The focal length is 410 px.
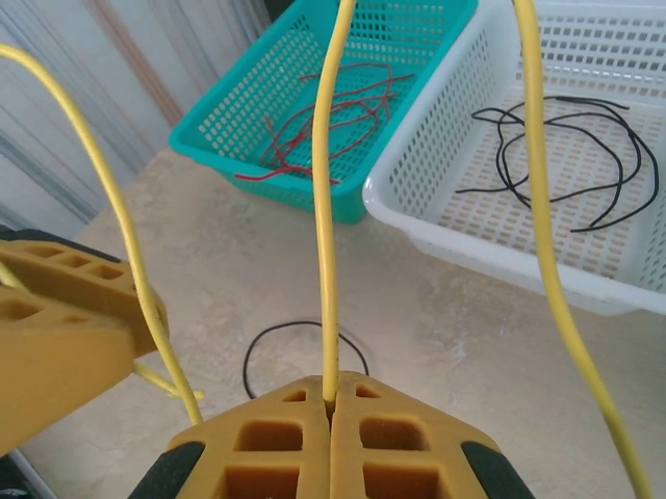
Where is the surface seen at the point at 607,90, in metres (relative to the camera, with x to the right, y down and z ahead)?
(0.324, -0.183, 0.476)

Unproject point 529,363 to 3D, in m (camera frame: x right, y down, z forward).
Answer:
(0.172, 0.101, 0.352)

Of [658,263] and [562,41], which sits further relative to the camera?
[562,41]

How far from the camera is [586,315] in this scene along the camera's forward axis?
1.186 feet

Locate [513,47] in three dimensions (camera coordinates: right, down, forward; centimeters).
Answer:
(22.5, -24.5, 49.9)

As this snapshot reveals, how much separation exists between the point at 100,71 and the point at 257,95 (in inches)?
9.82

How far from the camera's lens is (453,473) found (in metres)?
0.057

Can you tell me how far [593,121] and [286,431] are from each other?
1.753 ft

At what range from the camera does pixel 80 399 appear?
108 mm

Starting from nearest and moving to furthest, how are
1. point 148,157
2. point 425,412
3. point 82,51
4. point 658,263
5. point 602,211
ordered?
1. point 425,412
2. point 658,263
3. point 602,211
4. point 82,51
5. point 148,157

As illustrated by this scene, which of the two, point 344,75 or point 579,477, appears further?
point 344,75

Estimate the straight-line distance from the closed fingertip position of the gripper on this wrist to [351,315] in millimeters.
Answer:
327

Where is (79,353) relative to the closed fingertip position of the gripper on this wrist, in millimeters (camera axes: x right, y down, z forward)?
(-66, -6, 12)

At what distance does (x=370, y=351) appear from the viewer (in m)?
0.392

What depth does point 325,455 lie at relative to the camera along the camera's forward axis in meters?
0.061

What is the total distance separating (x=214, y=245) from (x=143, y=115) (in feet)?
1.056

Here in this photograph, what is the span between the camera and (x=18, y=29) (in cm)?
51.1

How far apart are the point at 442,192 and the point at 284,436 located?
1.373 feet

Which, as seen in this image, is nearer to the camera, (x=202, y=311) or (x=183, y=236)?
(x=202, y=311)

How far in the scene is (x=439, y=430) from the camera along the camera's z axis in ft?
0.220

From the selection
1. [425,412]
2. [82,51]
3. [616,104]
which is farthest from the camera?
[82,51]

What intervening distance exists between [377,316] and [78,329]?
0.328m

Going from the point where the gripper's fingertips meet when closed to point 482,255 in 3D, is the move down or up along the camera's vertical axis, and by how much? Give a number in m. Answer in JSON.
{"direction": "up", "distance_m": 0.028}

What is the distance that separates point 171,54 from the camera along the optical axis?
0.686m

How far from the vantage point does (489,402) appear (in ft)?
1.126

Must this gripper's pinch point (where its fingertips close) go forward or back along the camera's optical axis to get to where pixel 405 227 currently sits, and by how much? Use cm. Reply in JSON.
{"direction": "forward", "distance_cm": 24.0}

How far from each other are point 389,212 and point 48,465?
16.57 inches
